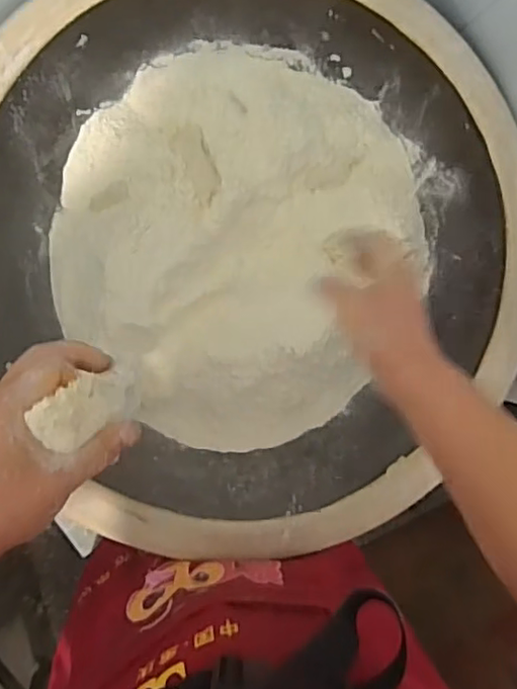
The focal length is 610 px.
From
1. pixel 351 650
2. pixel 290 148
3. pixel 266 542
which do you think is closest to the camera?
pixel 351 650

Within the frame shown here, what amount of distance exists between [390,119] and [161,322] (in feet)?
1.168

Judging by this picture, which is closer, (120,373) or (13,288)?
(120,373)

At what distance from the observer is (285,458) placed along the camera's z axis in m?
0.689

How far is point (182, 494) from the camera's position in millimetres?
630

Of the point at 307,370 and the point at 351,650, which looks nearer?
the point at 351,650

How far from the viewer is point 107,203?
710mm

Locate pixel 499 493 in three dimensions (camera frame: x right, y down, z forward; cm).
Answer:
(14.3, 8.6, 38.0)

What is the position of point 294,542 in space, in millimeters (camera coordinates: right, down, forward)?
(34, 185, 615)

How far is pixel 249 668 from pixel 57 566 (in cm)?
102.8

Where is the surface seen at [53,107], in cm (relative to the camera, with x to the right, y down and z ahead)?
(-21.6, -25.0, 61.4)

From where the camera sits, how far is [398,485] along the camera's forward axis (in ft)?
2.051

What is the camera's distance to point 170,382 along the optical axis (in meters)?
0.723

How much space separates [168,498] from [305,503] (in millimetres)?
134

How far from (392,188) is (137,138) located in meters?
0.309

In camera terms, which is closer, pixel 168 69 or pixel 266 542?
pixel 266 542

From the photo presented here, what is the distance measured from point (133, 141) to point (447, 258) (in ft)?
1.268

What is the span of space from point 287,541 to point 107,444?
0.932ft

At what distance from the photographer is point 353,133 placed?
2.296 ft

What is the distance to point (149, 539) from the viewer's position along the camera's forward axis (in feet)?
1.959

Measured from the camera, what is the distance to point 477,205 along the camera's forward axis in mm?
647

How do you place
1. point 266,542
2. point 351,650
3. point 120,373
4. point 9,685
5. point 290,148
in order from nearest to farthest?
point 351,650
point 120,373
point 266,542
point 290,148
point 9,685

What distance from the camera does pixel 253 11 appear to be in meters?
0.630
